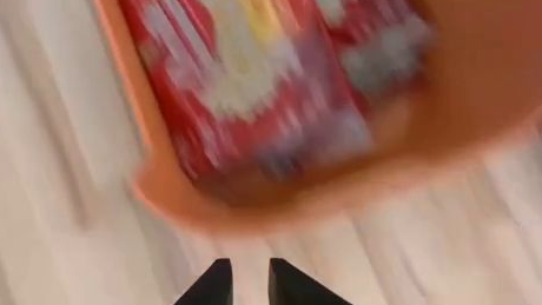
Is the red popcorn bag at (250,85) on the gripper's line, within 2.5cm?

no

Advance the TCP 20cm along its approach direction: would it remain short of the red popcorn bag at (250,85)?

no

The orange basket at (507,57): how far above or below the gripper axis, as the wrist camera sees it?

5.9cm up

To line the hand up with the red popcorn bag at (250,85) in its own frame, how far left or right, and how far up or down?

0.7cm right, then 4.5cm up

